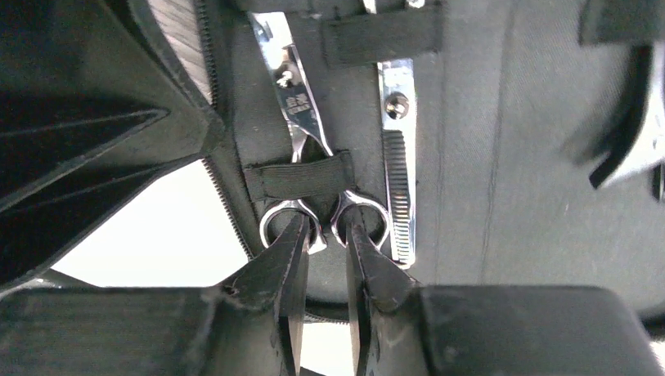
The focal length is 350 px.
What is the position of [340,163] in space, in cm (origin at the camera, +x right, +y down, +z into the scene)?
(0.3, -1.0, 13.6)

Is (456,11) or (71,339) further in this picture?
(456,11)

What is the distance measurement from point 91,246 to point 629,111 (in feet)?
0.761

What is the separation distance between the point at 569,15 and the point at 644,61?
31 millimetres

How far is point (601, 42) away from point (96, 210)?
0.514 feet

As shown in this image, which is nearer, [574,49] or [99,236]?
[574,49]

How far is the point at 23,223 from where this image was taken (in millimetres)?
74

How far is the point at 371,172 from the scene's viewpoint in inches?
5.55

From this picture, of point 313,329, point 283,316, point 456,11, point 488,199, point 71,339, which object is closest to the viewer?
point 71,339

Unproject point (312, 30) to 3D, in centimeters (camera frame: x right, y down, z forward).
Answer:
(-0.7, -5.3, 11.8)

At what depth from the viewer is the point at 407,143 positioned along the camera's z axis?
135 mm

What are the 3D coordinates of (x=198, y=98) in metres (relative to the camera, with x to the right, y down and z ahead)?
(-0.037, -0.025, 0.099)

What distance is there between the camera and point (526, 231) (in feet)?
0.499

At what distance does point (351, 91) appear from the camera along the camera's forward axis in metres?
0.127

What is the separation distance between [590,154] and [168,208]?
6.91 inches

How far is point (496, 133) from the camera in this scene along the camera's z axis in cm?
13.2

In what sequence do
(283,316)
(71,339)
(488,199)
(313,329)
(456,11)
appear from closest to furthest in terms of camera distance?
(71,339), (283,316), (456,11), (488,199), (313,329)

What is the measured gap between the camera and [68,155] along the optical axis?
0.067m

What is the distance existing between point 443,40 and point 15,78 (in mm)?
112

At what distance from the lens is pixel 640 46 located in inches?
4.43

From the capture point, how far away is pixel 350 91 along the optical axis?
127 mm

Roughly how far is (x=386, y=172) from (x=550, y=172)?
6.5 centimetres

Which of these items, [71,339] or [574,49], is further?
[574,49]
